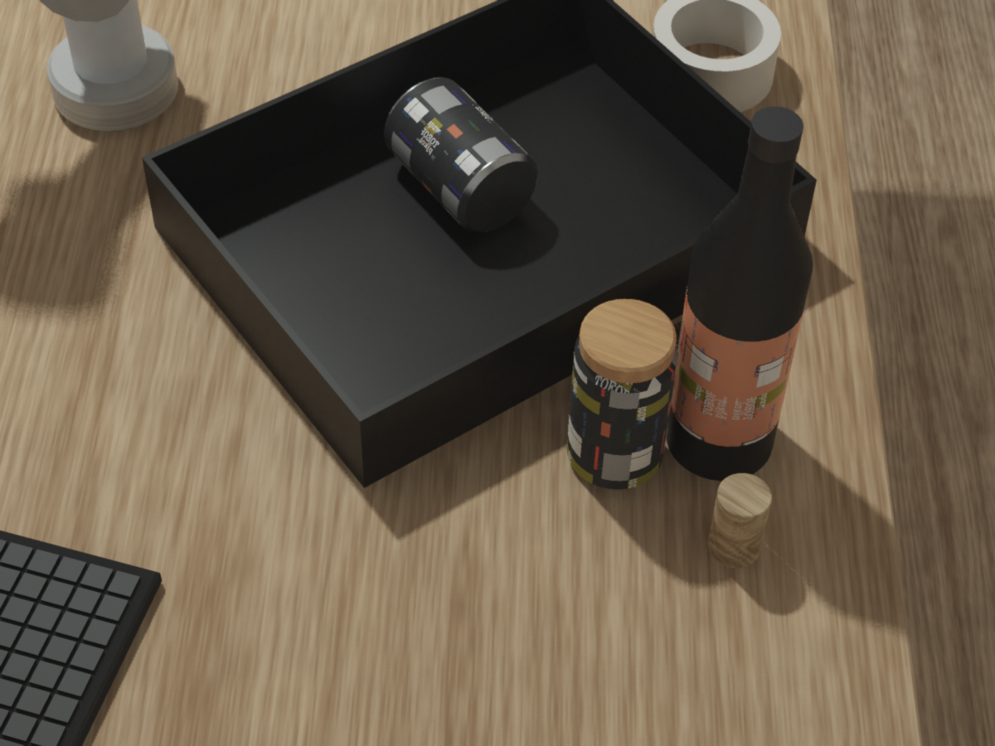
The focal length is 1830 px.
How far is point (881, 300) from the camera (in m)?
2.410
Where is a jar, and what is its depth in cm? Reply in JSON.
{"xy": [621, 394], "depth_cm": 117.9}
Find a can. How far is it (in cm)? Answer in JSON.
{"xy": [460, 155], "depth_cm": 137.0}
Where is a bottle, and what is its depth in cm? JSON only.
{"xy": [742, 313], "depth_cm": 113.8}
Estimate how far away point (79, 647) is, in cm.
116.1
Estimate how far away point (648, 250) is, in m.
1.406
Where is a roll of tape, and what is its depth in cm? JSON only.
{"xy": [730, 31], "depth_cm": 154.9}
